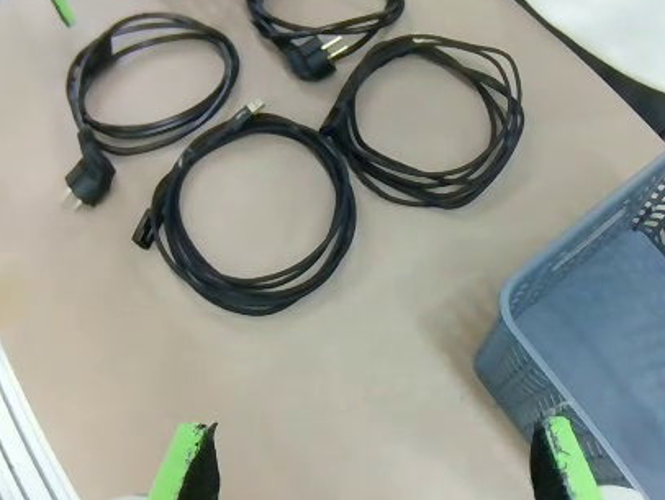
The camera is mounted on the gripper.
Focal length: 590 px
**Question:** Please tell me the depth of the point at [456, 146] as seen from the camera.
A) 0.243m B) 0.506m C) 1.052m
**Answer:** B) 0.506m

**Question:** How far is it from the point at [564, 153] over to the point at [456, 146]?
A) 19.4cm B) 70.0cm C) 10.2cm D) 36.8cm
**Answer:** C) 10.2cm

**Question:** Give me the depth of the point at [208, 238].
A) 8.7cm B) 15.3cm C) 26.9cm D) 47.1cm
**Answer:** D) 47.1cm

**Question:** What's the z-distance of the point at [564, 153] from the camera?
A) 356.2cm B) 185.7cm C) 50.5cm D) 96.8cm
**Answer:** C) 50.5cm

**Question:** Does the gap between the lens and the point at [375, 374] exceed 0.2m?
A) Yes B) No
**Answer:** A) Yes

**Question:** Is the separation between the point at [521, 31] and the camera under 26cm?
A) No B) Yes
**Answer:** A) No

